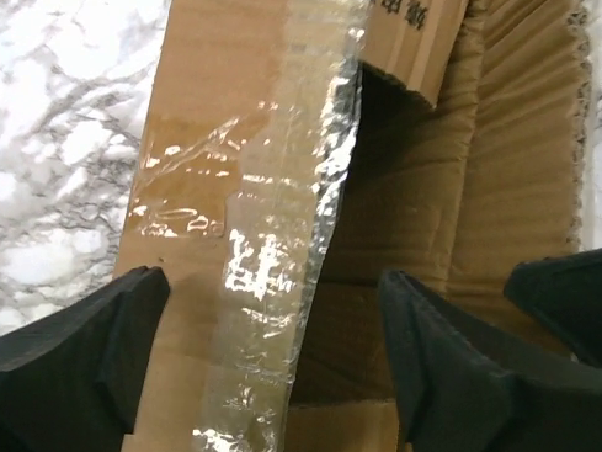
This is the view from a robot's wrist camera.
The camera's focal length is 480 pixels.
From the look of it, the surface at (559, 312) is 15.6cm from the camera.
A string stretched from the surface at (531, 24) to the surface at (485, 345) would measure 15.5cm.
In terms of distance to the camera, between the surface at (161, 274) and the surface at (531, 24) the larger belongs to the surface at (531, 24).
Checking the surface at (485, 345) against the surface at (137, 203), the farther from the camera turns out to be the surface at (137, 203).
The surface at (137, 203) and the surface at (161, 274) sit about 3.0cm from each other.
The z-distance from the camera to the surface at (243, 375) is 14.8cm.
The straight-line distance between the surface at (243, 375) and the surface at (559, 312) is 10.3cm.
